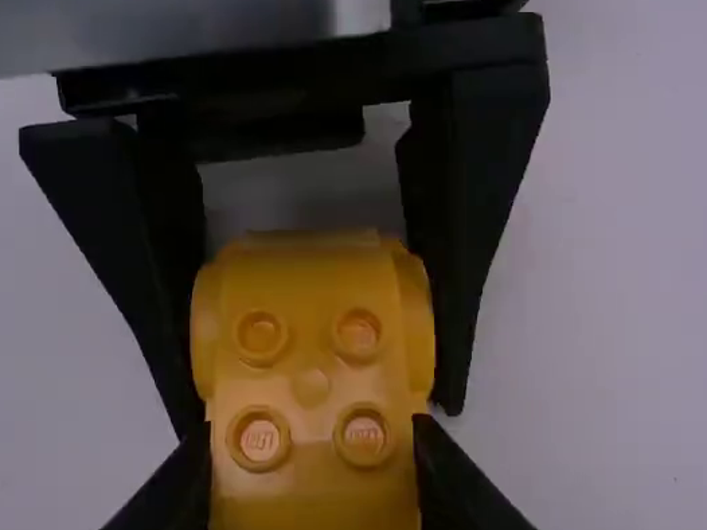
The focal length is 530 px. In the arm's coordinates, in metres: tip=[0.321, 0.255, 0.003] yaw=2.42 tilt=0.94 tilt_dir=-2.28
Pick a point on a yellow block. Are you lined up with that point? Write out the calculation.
Yellow block: at (312, 519)
Going straight down, the gripper lands at: (321, 448)
Offset right in the picture: about -0.001 m
Offset up in the picture: about -0.012 m
Picture right, in the arm's axes = (cos(yaw), sin(yaw)) = (cos(2.42), sin(2.42)) = (-0.751, 0.661)
Picture up, in the arm's axes = (-sin(yaw), cos(yaw)) = (-0.661, -0.751)
Move = offset right * picture right + offset up * picture up = -0.001 * (-0.751, 0.661) + (-0.012) * (-0.661, -0.751) = (0.009, 0.008) m
Goal = tip + move = (0.321, 0.255) + (0.009, 0.008) = (0.330, 0.263) m
Distance to move = sqrt(0.009^2 + 0.008^2) = 0.012 m
Lined up (within 0.02 m)? 0.012 < 0.02, so yes
